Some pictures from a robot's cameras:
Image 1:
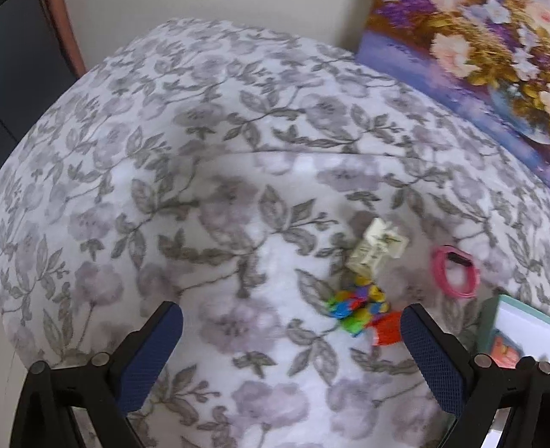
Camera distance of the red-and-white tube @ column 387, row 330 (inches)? 7.6
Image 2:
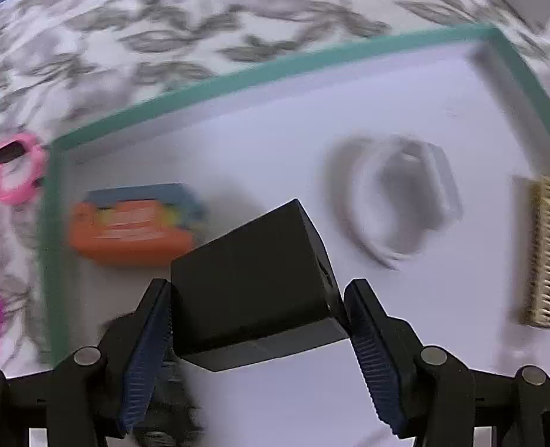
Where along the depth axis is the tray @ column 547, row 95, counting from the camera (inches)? 6.2
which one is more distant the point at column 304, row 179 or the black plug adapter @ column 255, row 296 point at column 304, row 179
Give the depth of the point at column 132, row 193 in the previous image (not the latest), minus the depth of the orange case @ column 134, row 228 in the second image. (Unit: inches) 3.9
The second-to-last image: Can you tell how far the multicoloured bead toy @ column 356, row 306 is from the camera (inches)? 7.6
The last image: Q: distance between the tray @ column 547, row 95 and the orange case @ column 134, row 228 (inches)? 9.4
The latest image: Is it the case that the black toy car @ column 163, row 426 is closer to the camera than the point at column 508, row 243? yes
